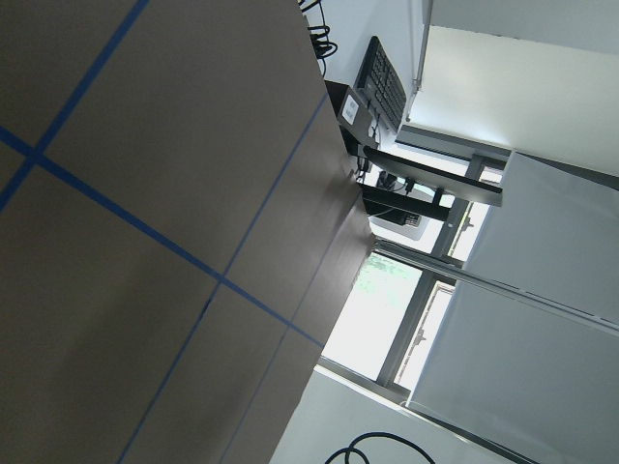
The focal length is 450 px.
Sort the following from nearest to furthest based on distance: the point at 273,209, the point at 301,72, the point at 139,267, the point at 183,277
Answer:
1. the point at 139,267
2. the point at 183,277
3. the point at 301,72
4. the point at 273,209

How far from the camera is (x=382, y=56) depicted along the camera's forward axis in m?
1.239

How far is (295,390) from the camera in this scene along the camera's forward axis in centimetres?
130.9

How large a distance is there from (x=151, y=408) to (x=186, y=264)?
240 millimetres

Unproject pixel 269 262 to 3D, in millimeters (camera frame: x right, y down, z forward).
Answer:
(-78, 56, 874)

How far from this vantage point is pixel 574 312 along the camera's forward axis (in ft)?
4.241

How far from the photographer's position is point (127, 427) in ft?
2.146

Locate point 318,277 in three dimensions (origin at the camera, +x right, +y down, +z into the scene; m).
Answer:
(0.024, 0.113, 1.153)

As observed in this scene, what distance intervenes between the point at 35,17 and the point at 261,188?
431mm

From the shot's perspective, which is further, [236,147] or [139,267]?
[236,147]

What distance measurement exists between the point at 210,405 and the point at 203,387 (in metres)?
0.073

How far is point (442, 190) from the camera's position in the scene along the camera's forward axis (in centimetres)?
113.4

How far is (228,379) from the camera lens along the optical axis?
899mm

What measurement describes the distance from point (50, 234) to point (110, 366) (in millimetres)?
222

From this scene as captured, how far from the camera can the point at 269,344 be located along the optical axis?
101.8cm

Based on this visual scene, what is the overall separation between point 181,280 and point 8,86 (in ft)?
1.143

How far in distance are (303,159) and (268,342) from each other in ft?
1.389

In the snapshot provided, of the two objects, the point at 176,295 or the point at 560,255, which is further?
the point at 560,255

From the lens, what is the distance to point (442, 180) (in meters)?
1.040

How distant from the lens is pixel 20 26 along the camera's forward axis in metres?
0.349

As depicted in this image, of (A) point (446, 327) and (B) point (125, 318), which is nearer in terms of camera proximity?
(B) point (125, 318)

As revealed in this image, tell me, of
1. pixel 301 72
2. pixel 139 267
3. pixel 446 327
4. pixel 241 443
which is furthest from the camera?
pixel 446 327

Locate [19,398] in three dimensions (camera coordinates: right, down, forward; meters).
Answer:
(-0.304, 0.173, 0.469)
